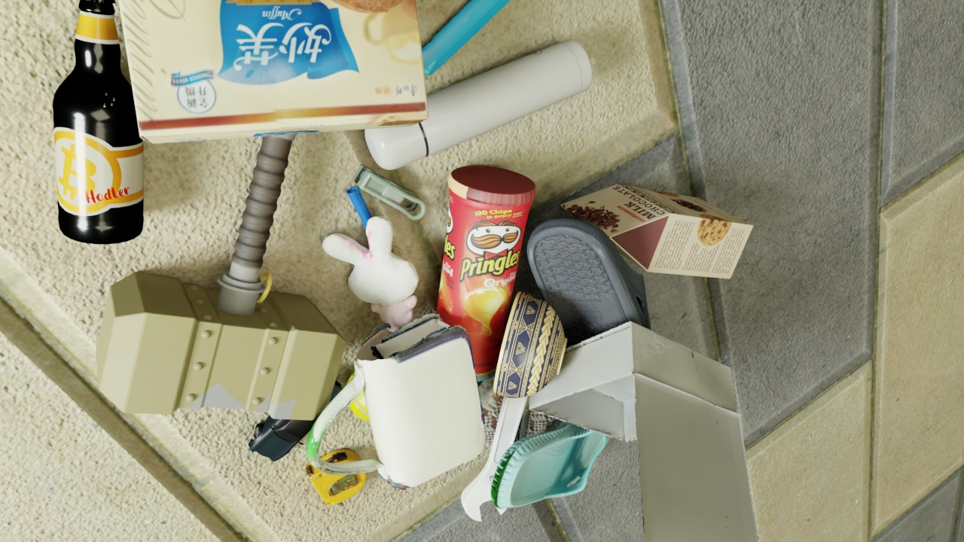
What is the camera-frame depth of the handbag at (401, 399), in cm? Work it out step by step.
Opposite edges: (307, 439), (484, 438)
Physical size across the view: about 17.1 cm
Apparent size = sqrt((484 - 307)^2 + (439 - 438)^2) = 177 px
Focal length: about 690 px
Depth = focal length * physical size / apparent size = 690 * 17.1 / 177 = 66.7 cm
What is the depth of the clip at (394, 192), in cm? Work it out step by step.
Opposite edges: (356, 173), (425, 214)
Physical size across the view: about 7.7 cm
Apparent size = sqrt((425 - 356)^2 + (214 - 173)^2) = 80 px
Depth = focal length * physical size / apparent size = 690 * 7.7 / 80 = 66.4 cm
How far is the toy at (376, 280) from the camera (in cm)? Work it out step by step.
Opposite edges: (339, 233), (396, 330)
Physical size across the view: about 11.2 cm
Apparent size = sqrt((396 - 339)^2 + (330 - 233)^2) = 113 px
Depth = focal length * physical size / apparent size = 690 * 11.2 / 113 = 68.4 cm
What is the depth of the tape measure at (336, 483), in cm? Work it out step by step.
Opposite edges: (312, 483), (360, 458)
Physical size across the view: about 6.3 cm
Apparent size = sqrt((360 - 312)^2 + (483 - 458)^2) = 54 px
Depth = focal length * physical size / apparent size = 690 * 6.3 / 54 = 80.5 cm
